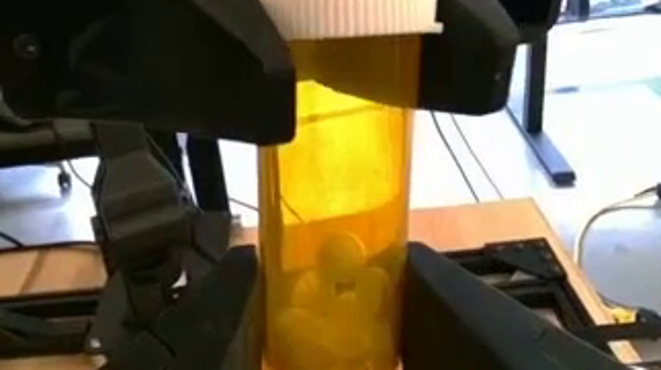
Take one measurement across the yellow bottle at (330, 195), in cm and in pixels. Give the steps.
True span ~ 2.1 cm
Opposite edges: (260, 195), (408, 195)
Span in the image = 408 - 260 = 148 px
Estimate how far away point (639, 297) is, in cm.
180.6
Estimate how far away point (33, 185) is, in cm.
269.0
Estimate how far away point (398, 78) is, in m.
0.09
